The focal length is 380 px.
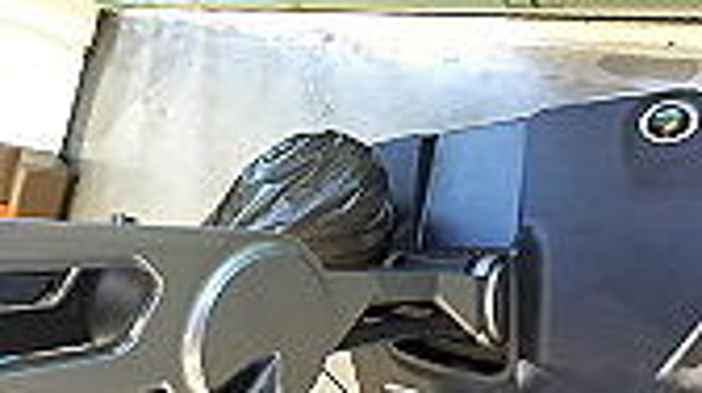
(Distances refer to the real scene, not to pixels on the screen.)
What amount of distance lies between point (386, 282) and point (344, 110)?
0.90 m

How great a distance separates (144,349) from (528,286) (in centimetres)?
49.9

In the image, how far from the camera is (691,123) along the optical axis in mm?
460

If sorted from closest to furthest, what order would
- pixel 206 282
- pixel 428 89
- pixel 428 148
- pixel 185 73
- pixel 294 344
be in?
pixel 206 282 → pixel 294 344 → pixel 428 148 → pixel 428 89 → pixel 185 73

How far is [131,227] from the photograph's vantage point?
0.646ft

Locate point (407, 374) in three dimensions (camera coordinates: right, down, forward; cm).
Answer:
(9.6, 30.0, 63.3)

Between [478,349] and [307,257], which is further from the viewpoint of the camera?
[478,349]

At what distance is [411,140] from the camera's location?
0.76m

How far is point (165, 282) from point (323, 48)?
1250 millimetres

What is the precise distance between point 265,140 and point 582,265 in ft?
3.93

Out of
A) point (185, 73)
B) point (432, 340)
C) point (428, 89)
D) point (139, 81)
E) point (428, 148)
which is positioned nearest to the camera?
point (432, 340)

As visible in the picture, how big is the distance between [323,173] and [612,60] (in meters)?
0.62

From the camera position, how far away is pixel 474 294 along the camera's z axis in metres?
0.48

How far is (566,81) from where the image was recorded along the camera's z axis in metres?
0.78

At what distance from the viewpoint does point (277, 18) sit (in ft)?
5.08

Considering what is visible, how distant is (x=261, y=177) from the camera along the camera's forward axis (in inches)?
22.51

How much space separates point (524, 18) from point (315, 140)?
0.61m

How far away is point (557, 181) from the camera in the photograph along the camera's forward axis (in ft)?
1.80

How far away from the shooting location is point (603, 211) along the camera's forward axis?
0.51 metres

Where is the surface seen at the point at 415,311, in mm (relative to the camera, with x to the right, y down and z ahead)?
(79, 140, 456)

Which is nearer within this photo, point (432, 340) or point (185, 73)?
point (432, 340)

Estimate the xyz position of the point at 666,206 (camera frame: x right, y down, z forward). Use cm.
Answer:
(39.2, 1.4, 46.8)

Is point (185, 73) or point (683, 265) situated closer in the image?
point (683, 265)
